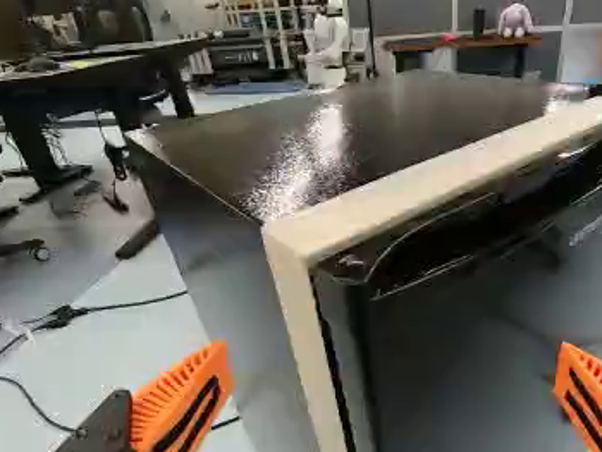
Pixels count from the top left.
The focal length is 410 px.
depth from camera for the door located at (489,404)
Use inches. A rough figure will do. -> 12
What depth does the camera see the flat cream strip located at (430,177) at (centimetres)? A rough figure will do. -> 27
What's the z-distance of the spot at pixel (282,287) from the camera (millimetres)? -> 256
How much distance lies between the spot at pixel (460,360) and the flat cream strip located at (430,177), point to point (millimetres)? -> 125
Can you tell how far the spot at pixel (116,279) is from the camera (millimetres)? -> 1910
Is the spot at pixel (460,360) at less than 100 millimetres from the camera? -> no
